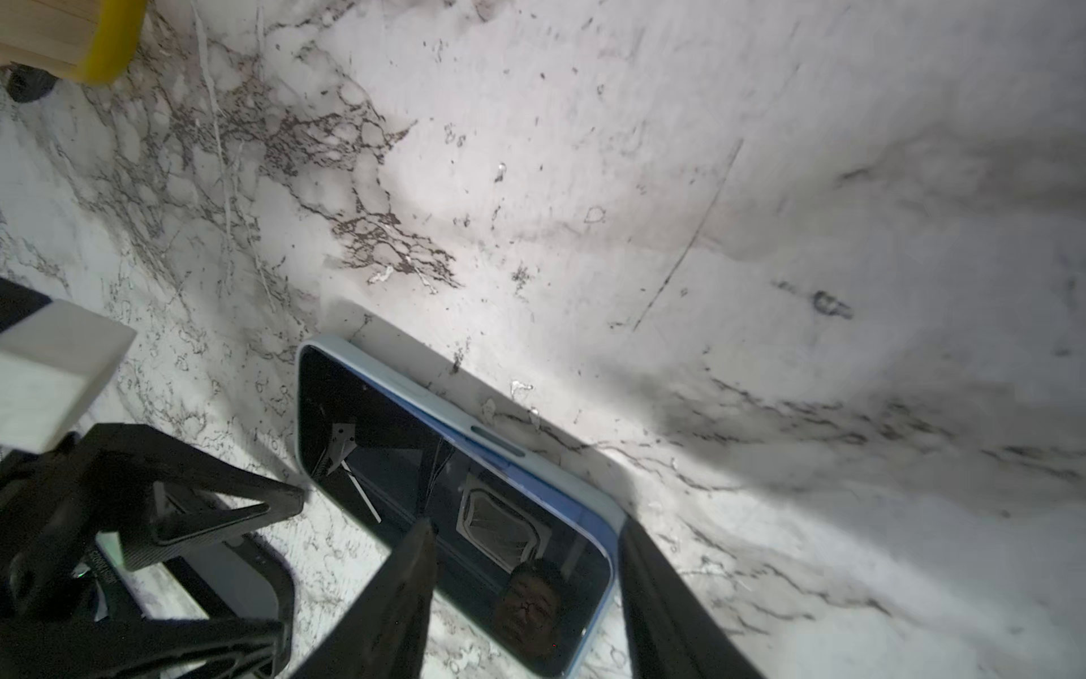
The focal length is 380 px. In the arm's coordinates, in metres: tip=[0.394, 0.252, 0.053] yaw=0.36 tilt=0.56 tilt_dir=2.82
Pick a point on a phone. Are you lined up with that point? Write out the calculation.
Phone: at (401, 458)
Going straight down, the gripper lands at: (562, 486)
Error right in the picture ≈ -0.074 m
Error up in the picture ≈ -0.009 m (measured in the arm's xy plane; from this camera angle, the point appears above the landing spot)
Picture right, in the arm's axes = (cos(yaw), sin(yaw)) = (cos(0.36), sin(0.36)) = (0.936, 0.352)
Picture up, in the arm's axes = (-sin(yaw), cos(yaw)) = (-0.352, 0.936)
Move = error right · picture right + error up · picture up = -0.074 · (0.936, 0.352) + (-0.009) · (-0.352, 0.936) = (-0.066, -0.034) m
New position = tip + move = (0.394, 0.252) + (-0.066, -0.034) = (0.328, 0.218) m
Distance to move = √((-0.066)² + (-0.034)²) = 0.074 m
Lined up (within 0.02 m)? 0.074 ≥ 0.02, so no
